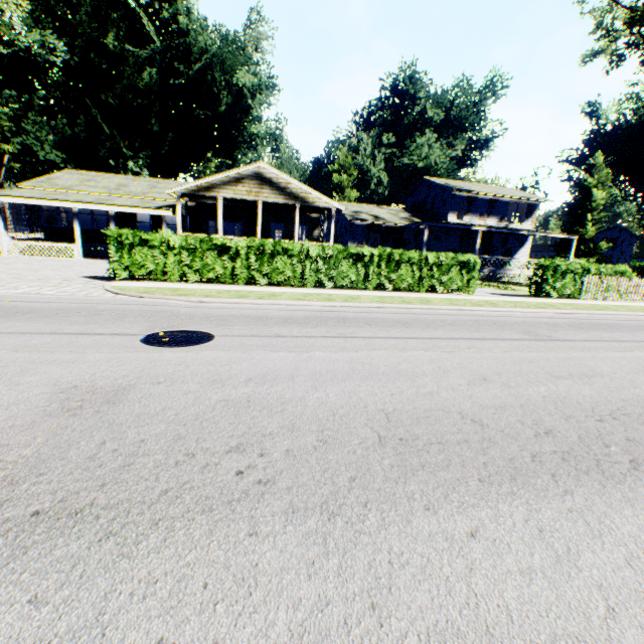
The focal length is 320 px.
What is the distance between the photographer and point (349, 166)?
144 ft

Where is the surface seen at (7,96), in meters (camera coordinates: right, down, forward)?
(-34.21, -24.58, 35.03)

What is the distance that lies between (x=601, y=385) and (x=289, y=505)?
15.7 ft

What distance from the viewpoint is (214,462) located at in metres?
2.38

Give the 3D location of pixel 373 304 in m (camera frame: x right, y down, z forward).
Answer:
(1.59, -0.54, 9.89)

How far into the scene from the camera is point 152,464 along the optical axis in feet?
7.61

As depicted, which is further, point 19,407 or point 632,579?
point 19,407

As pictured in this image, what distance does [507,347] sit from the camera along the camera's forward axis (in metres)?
6.22

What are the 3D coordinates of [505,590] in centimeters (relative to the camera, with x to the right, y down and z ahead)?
(91, 133, 159)

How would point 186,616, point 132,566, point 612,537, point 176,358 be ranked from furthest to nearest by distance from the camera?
point 176,358 > point 612,537 > point 132,566 > point 186,616

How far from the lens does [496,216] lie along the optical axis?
33.0m

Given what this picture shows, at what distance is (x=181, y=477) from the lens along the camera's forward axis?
221 cm

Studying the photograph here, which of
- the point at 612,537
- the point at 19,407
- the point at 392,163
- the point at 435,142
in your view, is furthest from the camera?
the point at 392,163

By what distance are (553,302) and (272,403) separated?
48.5ft

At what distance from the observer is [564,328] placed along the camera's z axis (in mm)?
8578

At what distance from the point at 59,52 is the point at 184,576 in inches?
2271

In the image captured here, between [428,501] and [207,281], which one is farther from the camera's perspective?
[207,281]

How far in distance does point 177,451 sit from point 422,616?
1.90m

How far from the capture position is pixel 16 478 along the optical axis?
2.12 metres

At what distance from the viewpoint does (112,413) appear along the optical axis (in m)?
2.98

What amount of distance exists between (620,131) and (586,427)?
87162 mm

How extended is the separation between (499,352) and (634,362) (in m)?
2.40

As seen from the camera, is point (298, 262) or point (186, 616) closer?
point (186, 616)
